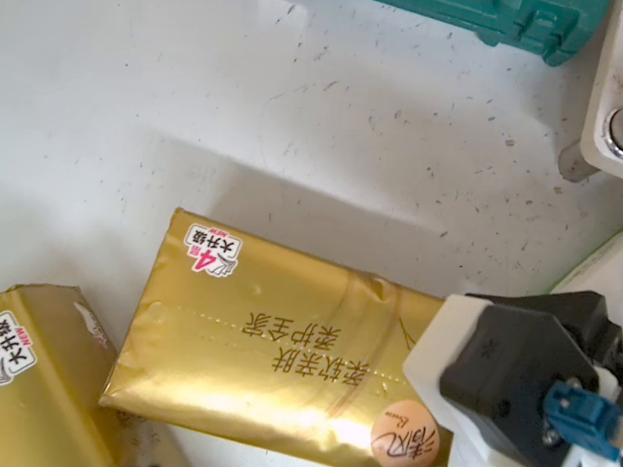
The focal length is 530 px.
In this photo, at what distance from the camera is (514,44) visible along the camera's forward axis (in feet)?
1.111

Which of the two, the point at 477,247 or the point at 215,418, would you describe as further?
the point at 477,247

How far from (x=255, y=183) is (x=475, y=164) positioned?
142mm

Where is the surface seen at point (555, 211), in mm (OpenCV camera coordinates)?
(166, -14, 330)

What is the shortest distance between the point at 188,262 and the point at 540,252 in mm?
218

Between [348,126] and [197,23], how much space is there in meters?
0.112

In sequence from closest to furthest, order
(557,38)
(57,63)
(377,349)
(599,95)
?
(377,349) → (599,95) → (557,38) → (57,63)

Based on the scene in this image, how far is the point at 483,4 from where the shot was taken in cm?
30.6

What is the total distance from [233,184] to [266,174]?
20 mm

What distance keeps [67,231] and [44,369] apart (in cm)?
10.3

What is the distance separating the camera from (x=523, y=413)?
0.439ft

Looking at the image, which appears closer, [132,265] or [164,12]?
[132,265]

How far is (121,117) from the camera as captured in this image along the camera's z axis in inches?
13.24

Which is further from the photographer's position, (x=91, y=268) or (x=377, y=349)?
(x=91, y=268)

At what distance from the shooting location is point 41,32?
34.4cm

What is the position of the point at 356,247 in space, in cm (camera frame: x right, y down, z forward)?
(3.0, 0.7, 32.6)

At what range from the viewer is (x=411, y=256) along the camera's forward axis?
1.065ft

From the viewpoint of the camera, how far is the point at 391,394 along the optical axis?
226mm

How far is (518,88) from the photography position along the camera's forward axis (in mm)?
341

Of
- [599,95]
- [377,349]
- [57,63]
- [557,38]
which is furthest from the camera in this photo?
[57,63]

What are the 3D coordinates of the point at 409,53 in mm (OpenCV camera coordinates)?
(68, -115, 344)

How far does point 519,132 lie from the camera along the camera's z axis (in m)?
0.337

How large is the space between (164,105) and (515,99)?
227 millimetres
